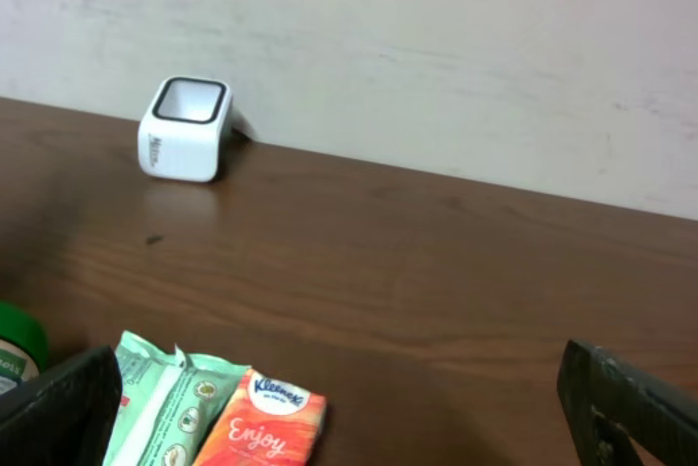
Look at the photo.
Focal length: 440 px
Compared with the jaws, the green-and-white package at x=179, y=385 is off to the left.
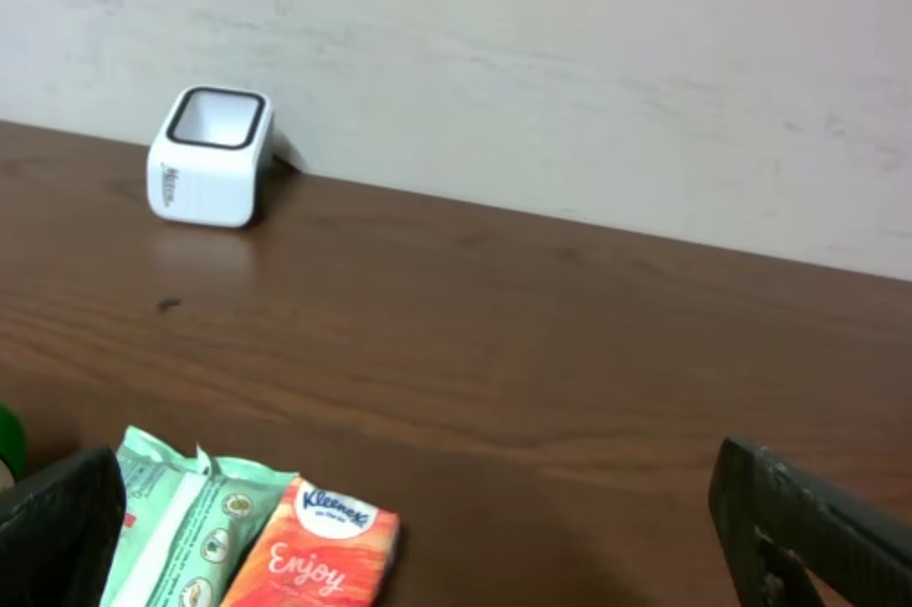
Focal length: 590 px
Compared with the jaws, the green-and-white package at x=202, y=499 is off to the left.
